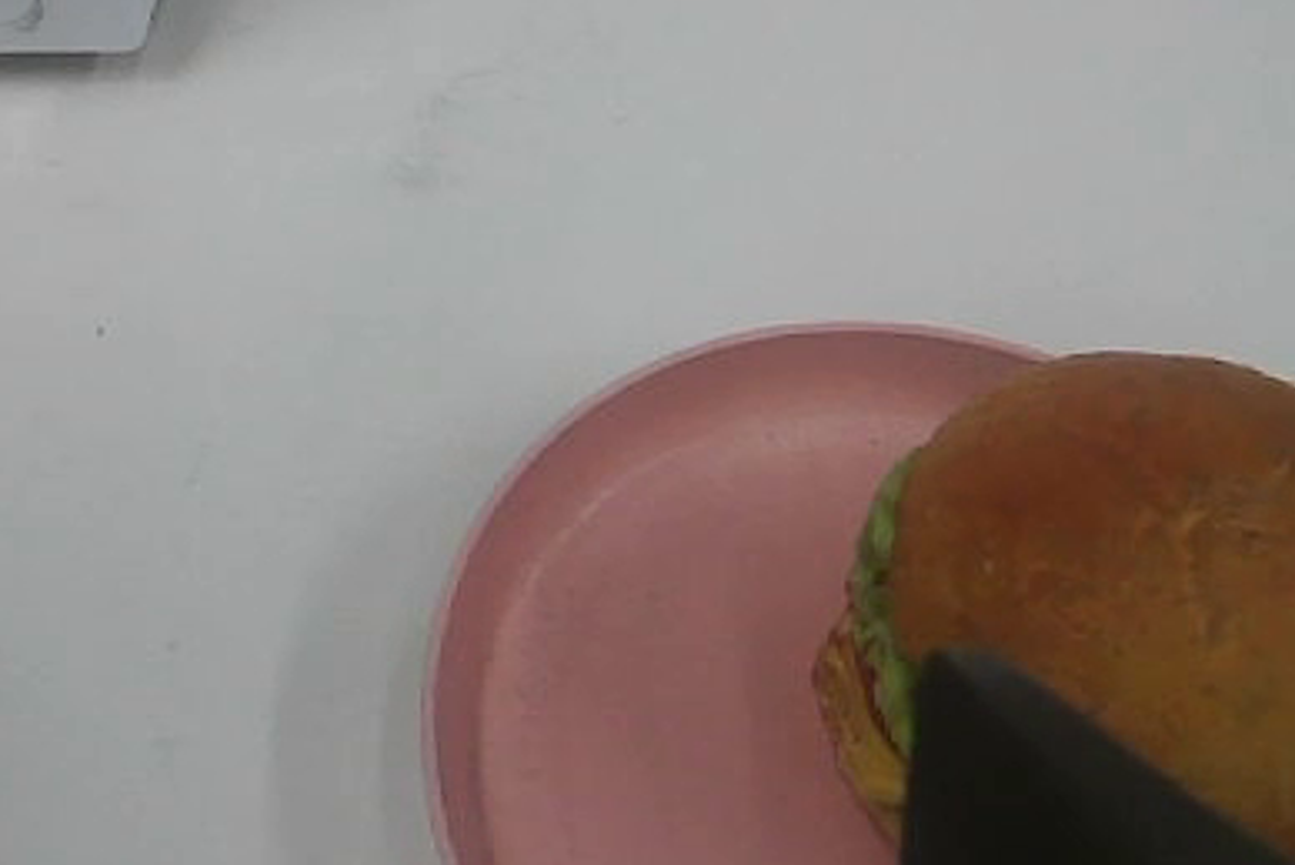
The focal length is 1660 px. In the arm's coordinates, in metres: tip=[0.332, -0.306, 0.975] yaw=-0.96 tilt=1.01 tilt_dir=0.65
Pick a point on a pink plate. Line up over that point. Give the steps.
Pink plate: pixel (659, 696)
Going straight down, the gripper lands: below the picture
Offset right in the picture ≈ 0.043 m
Offset up in the picture ≈ 0.115 m
Picture right, in the arm's axes = (cos(yaw), sin(yaw)) = (cos(-0.96), sin(-0.96)) = (0.574, -0.819)
Picture up, in the arm's axes = (-sin(yaw), cos(yaw)) = (0.819, 0.574)
Move = offset right × picture right + offset up × picture up = 0.043 × (0.574, -0.819) + 0.115 × (0.819, 0.574) = (0.119, 0.031) m
New position = tip + move = (0.332, -0.306) + (0.119, 0.031) = (0.451, -0.275) m
Distance to move = √(0.119² + 0.031²) = 0.123 m
Lined up before the move (within 0.02 m)? 0.123 ≥ 0.02, so no
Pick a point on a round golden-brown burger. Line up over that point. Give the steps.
Round golden-brown burger: pixel (1186, 606)
Going straight down, the gripper lands: below the picture
Offset right in the picture ≈ 0.119 m
Offset up in the picture ≈ 0.083 m
Picture right, in the arm's axes = (cos(yaw), sin(yaw)) = (cos(-0.96), sin(-0.96)) = (0.574, -0.819)
Picture up, in the arm's axes = (-sin(yaw), cos(yaw)) = (0.819, 0.574)
Move = offset right × picture right + offset up × picture up = 0.119 × (0.574, -0.819) + 0.083 × (0.819, 0.574) = (0.136, -0.050) m
New position = tip + move = (0.332, -0.306) + (0.136, -0.050) = (0.468, -0.356) m
Distance to move = √(0.136² + (-0.050)²) = 0.145 m
Lined up before the move (within 0.02 m)? 0.145 ≥ 0.02, so no
